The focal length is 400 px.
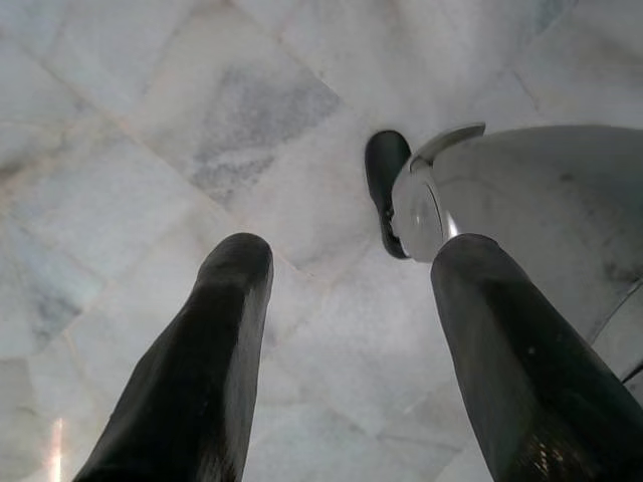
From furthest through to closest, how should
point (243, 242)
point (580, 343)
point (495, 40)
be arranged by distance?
1. point (495, 40)
2. point (243, 242)
3. point (580, 343)

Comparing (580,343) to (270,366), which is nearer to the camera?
(580,343)

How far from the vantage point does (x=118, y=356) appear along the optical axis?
2.205 ft

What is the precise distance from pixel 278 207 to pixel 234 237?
509mm

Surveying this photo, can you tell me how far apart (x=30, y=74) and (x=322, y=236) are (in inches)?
19.18

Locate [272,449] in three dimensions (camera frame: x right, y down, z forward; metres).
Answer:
(-0.092, 0.353, 0.692)

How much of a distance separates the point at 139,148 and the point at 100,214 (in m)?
0.123

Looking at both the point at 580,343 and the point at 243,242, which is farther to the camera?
the point at 243,242

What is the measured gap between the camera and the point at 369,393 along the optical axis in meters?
0.664

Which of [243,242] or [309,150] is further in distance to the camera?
[309,150]

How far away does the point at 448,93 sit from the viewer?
56.7 cm

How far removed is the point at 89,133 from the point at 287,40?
1.060 ft

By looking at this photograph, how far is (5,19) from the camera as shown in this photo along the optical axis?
56.6 centimetres

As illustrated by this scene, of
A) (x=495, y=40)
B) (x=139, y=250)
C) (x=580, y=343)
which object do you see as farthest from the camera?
(x=139, y=250)

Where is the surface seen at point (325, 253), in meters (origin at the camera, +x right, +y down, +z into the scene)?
(-0.001, 0.014, 0.619)

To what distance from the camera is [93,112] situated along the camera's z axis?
588 mm

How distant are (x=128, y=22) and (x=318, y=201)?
36.9 centimetres

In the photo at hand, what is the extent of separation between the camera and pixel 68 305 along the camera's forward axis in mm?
655

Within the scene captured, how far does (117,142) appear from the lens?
1.952 ft

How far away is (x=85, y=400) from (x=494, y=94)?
822mm

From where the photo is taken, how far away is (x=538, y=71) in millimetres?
563

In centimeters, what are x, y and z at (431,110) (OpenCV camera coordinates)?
(14.9, -18.9, 57.1)

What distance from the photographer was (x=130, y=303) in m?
0.650
